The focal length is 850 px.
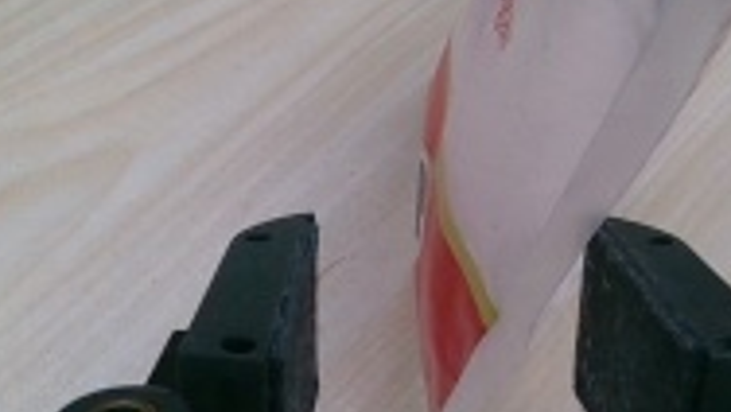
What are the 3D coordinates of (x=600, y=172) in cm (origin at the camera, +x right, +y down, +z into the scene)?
(2.5, -0.3, 9.1)

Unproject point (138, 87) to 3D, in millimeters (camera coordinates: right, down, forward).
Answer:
(-58, -30, 224)

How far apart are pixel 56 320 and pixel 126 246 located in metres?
0.023

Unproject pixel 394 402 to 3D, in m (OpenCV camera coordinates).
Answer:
(0.006, 0.042, 0.177)

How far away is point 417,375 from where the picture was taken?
182 mm

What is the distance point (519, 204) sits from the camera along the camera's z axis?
10.3cm

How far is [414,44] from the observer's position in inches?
9.63

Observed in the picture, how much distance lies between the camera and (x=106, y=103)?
220mm

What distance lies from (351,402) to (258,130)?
0.078 meters

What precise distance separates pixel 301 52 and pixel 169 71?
0.118 ft

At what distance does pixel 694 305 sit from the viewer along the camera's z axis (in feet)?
0.281

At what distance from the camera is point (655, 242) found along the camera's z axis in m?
0.102

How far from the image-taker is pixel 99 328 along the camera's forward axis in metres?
0.181

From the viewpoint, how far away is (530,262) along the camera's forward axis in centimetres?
10.1

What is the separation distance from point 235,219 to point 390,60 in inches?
2.71

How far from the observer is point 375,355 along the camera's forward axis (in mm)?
184

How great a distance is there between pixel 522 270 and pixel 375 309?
91 mm

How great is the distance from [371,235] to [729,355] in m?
0.131
